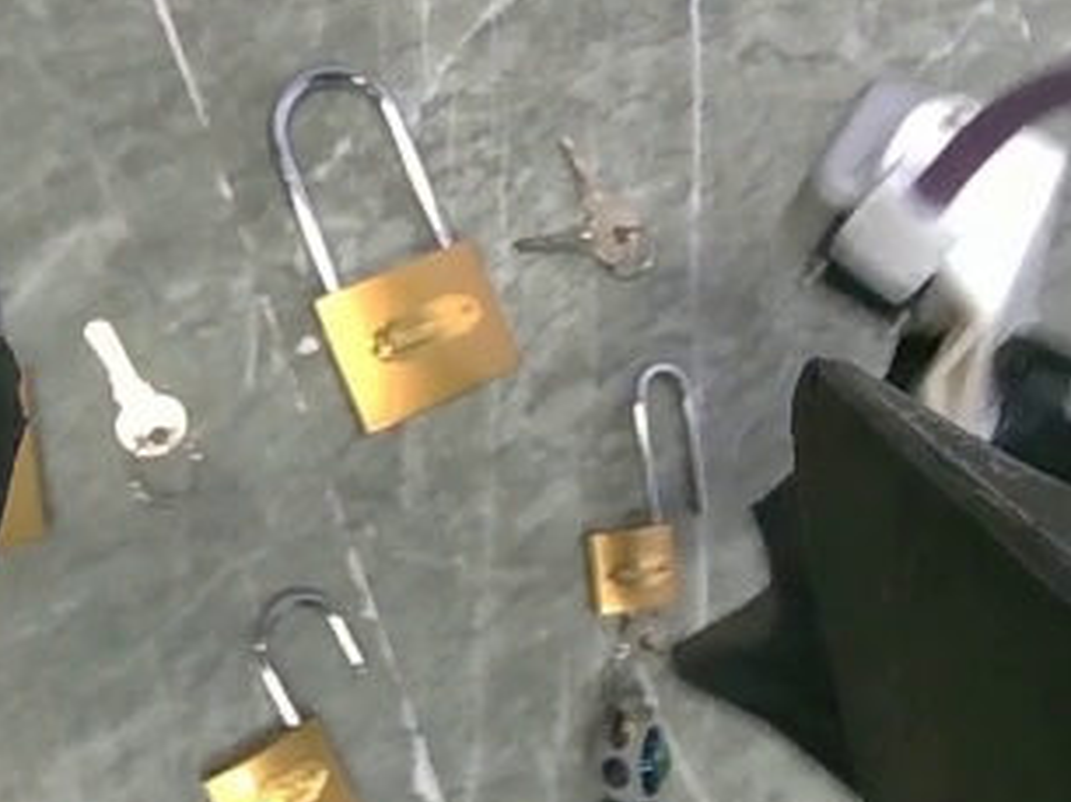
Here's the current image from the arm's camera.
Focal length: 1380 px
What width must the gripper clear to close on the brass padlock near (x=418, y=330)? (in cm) 4.7 centimeters
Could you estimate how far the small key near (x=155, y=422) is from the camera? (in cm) 41.3 centimeters
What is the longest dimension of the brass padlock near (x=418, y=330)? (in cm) 11.6 centimeters
